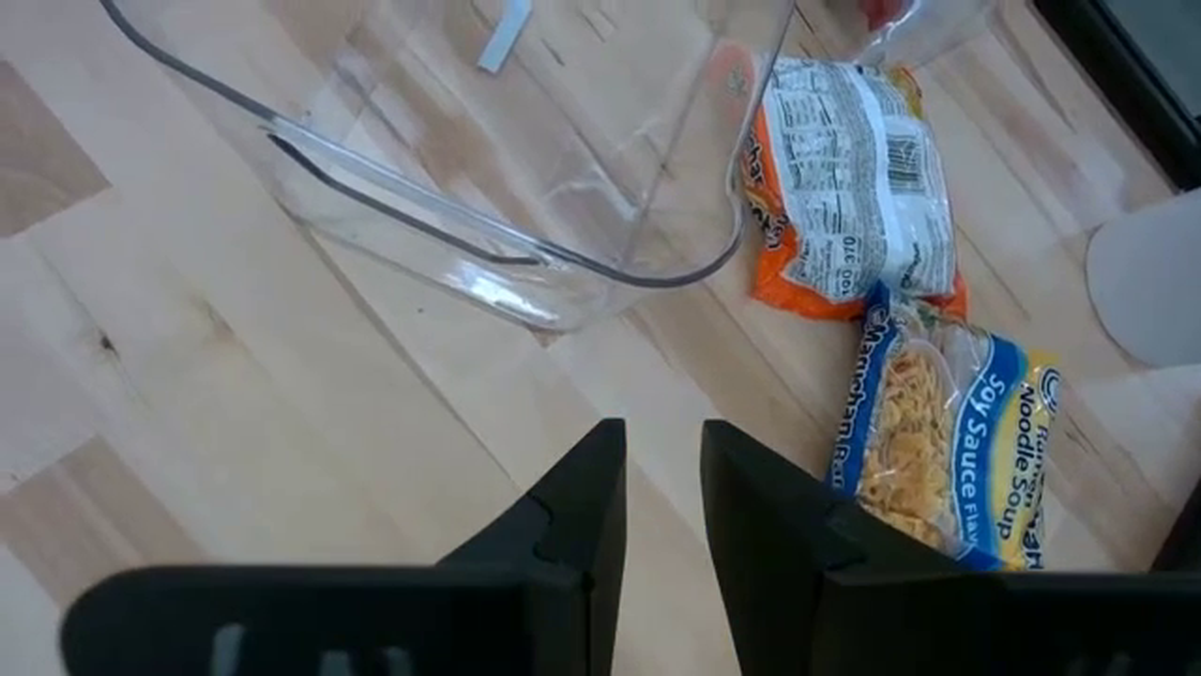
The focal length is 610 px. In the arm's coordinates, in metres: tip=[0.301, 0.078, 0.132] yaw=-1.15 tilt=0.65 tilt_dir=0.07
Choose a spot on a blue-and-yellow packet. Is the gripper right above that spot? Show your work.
Blue-and-yellow packet: pixel (952, 404)
Spot straight below the gripper: (533, 469)
Error right in the picture ≈ 0.176 m
Error up in the picture ≈ 0.029 m
Picture right, in the arm's axes = (cos(yaw), sin(yaw)) = (cos(-1.15), sin(-1.15)) = (0.408, -0.913)
Picture up, in the arm's axes = (-sin(yaw), cos(yaw)) = (0.913, 0.408)
Move = error right · picture right + error up · picture up = 0.176 · (0.408, -0.913) + 0.029 · (0.913, 0.408) = (0.098, -0.149) m
New position = tip + move = (0.301, 0.078) + (0.098, -0.149) = (0.399, -0.071) m
Length of the move = √(0.098² + (-0.149)²) = 0.178 m
Lined up (within 0.02 m)? 0.178 ≥ 0.02, so no
